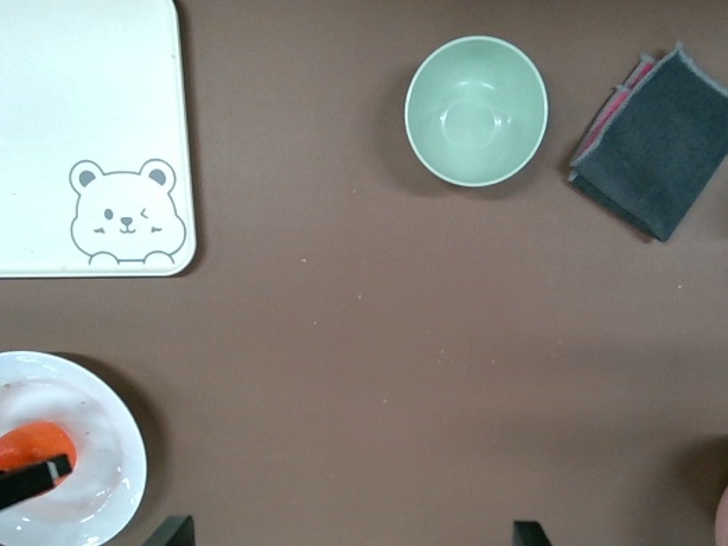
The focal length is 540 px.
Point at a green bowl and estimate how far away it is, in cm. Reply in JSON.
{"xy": [478, 96], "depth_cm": 48.6}
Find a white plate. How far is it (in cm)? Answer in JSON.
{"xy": [4, 390], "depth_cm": 55.4}
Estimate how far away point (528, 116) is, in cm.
47.0
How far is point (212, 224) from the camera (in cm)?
52.9
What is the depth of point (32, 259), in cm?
53.9
